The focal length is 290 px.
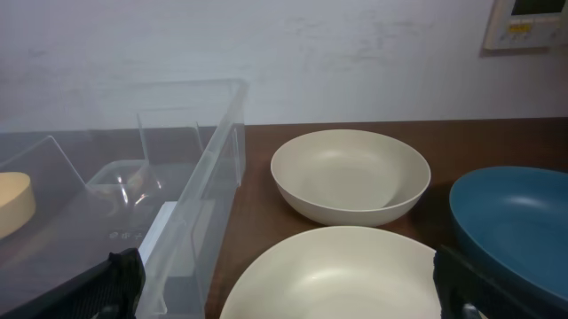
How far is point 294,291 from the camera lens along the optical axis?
10.31 inches

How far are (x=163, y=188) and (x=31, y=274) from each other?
0.572 feet

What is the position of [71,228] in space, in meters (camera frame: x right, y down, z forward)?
(-0.269, 0.090, 0.366)

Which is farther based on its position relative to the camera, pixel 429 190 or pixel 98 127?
pixel 98 127

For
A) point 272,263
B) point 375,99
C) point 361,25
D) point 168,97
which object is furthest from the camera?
point 375,99

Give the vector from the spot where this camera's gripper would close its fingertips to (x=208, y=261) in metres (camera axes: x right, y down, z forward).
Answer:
(-0.068, 0.062, 0.174)

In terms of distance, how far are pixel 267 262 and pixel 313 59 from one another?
423 mm

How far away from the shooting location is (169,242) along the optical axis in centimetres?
15.6

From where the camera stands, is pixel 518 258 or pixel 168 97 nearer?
pixel 518 258

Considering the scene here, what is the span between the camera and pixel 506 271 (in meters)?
0.228

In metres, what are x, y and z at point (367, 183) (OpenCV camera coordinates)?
(0.125, 0.037, 0.416)

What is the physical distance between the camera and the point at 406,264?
10.13 inches

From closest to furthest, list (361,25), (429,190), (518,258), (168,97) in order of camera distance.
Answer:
(518,258)
(429,190)
(168,97)
(361,25)

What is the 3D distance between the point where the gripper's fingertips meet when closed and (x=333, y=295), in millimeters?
198

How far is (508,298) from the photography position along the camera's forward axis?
64mm

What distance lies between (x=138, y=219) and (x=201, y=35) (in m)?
0.362

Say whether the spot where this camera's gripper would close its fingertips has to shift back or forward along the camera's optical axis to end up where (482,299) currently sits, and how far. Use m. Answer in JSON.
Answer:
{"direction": "back", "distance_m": 0.027}

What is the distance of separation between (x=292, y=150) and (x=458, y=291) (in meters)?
0.360

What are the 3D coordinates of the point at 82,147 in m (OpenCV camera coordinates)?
(-0.303, -0.017, 0.434)

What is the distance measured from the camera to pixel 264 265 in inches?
10.06

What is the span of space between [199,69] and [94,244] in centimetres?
37.6

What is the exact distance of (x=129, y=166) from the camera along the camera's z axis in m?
0.492

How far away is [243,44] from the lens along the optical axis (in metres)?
0.554

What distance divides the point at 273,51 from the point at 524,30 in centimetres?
44.8

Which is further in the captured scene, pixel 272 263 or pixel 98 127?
pixel 98 127

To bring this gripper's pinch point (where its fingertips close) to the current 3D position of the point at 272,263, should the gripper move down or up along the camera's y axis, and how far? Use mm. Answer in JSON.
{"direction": "down", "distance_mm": 60}

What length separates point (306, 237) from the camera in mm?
276
